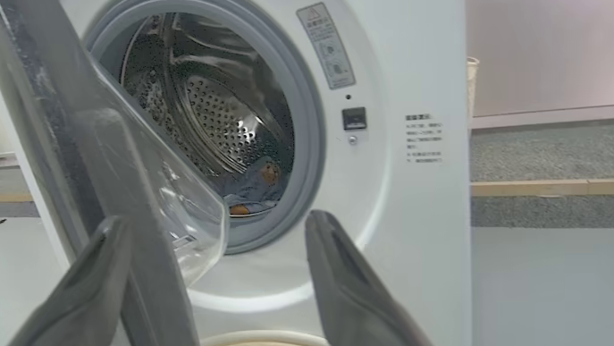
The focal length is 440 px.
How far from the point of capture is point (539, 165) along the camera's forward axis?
3.757 feet

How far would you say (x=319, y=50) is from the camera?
1.401 feet

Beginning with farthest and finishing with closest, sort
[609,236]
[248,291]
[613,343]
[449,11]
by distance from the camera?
[609,236]
[613,343]
[248,291]
[449,11]

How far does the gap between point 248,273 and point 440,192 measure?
0.867ft

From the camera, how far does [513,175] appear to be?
3.654 ft

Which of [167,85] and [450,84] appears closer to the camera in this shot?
[450,84]

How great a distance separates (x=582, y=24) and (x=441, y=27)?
1.059 m

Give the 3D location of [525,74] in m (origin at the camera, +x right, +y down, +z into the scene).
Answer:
(0.577, -0.266, 1.315)

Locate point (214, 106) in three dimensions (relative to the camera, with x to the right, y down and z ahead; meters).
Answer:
(-0.189, -0.135, 0.891)

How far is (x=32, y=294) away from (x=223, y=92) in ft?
2.727

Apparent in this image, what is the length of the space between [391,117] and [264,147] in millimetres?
498

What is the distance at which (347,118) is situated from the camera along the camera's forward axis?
1.472 ft

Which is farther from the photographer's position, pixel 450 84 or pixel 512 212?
pixel 512 212

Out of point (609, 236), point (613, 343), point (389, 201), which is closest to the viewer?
point (389, 201)

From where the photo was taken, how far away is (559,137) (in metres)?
1.269

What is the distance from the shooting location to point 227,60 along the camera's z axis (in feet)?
2.726

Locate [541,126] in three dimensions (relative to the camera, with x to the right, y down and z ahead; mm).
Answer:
(613, -125, 1311)

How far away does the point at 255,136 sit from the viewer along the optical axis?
0.896 meters

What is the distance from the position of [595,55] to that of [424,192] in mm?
1067

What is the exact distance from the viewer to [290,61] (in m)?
0.435

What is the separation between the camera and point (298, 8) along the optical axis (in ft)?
1.362

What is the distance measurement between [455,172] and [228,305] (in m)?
0.341

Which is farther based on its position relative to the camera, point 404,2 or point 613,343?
point 613,343
